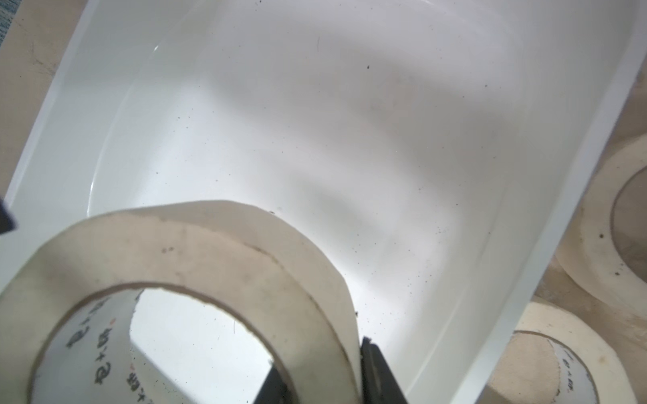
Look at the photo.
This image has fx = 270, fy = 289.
the depth at the surface at (373, 291), in m? Number only.
0.230
I want to know how far the surface at (356, 167) is from the camera. I need it in m. Number only.
0.241
For the surface at (99, 93) and the surface at (34, 297), which is farther from the camera?
surface at (99, 93)
What distance separates the surface at (394, 166) from the camera, in m? Number only.
0.233
Please report the distance between the lens and the surface at (354, 252). I need it in m. Number only.
0.237
How far does the surface at (228, 364) lie from the point of view of this shot, in m? Number only.
0.256
what's the real distance the surface at (373, 291) to the surface at (356, 167)
I need it in m. Number only.
0.102
